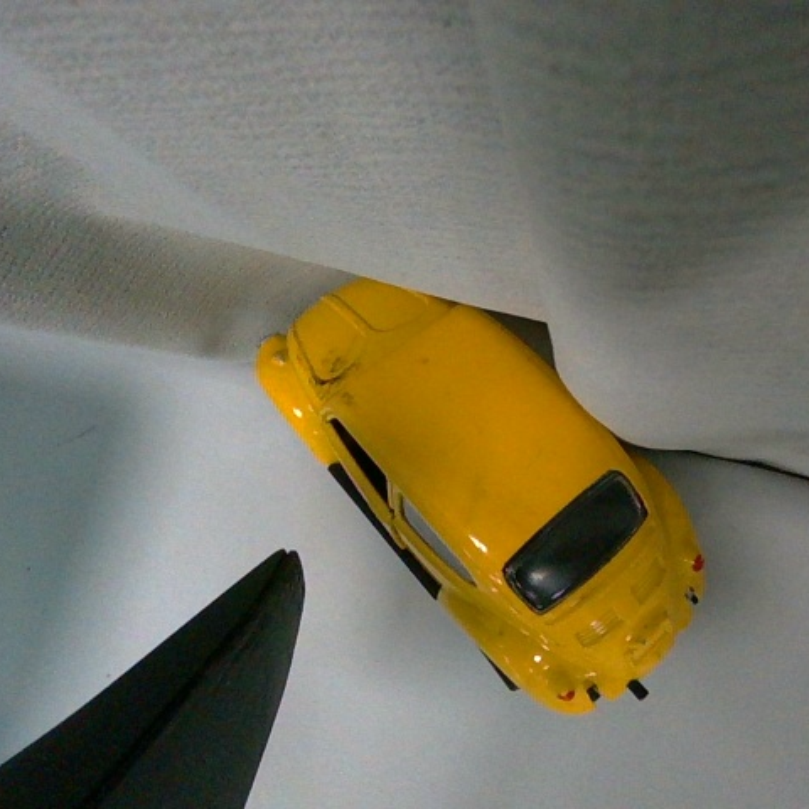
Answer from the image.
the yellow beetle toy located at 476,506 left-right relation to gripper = left
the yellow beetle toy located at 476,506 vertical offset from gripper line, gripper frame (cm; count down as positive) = -0.5
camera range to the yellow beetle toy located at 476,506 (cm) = 10.4
